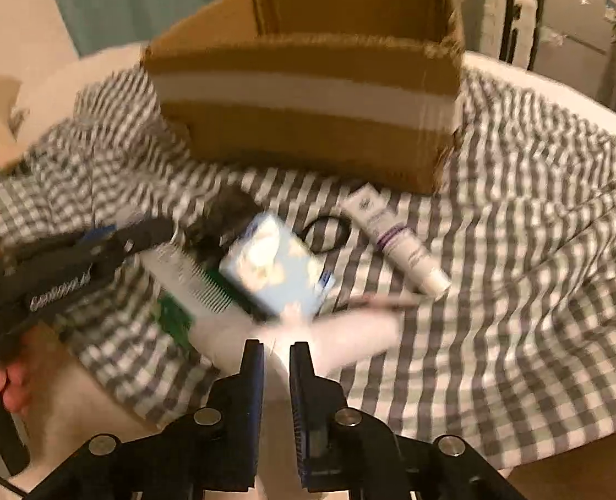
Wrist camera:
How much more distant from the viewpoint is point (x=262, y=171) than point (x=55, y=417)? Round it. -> 0.12 meters.
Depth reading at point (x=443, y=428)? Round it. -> 0.17 meters.
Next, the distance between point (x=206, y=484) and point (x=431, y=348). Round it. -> 0.19 meters.
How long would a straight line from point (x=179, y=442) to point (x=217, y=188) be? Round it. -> 0.29 meters.
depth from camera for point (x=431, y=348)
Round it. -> 0.21 meters.
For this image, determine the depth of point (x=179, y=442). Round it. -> 0.07 meters.
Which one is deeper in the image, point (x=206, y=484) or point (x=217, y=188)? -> Point (x=217, y=188).
